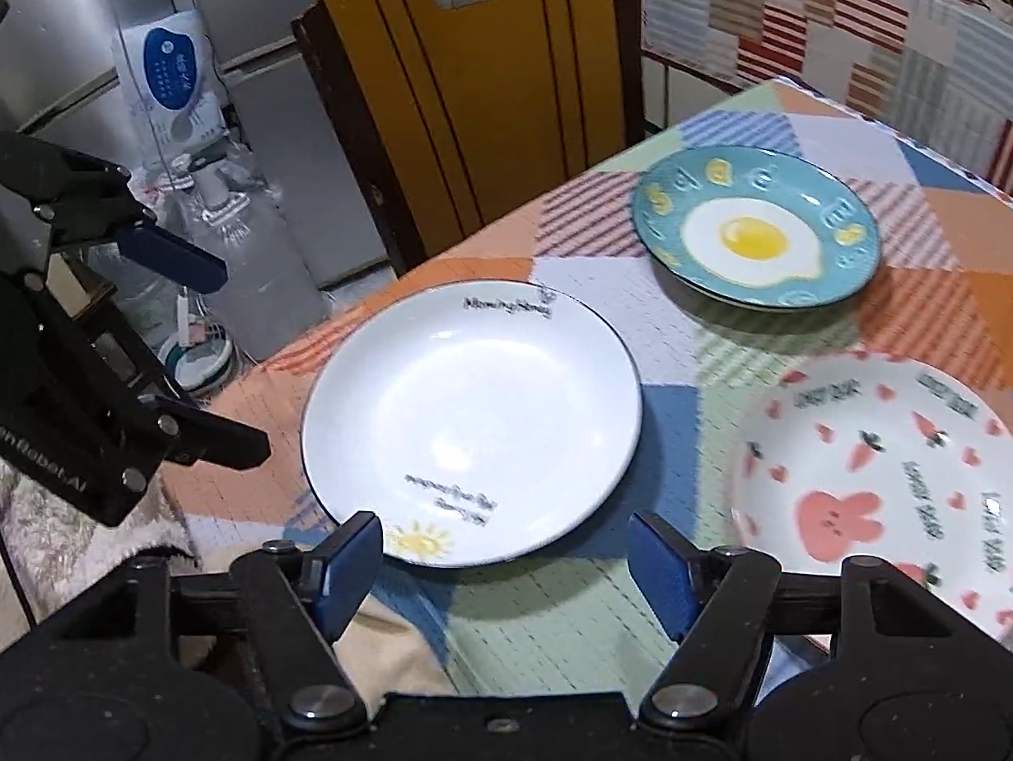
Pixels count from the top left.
Is the measured width of the white plate located at (478, 414) above 3 inches? Write 1 for yes and 0 for no. -> 1
which way does the top plate located at (758, 228) move in the image to get to the white plate located at (478, 414), up or down? -> down
To get to the top plate located at (758, 228) in this view, which way must the white plate located at (478, 414) slide, left or right? -> right
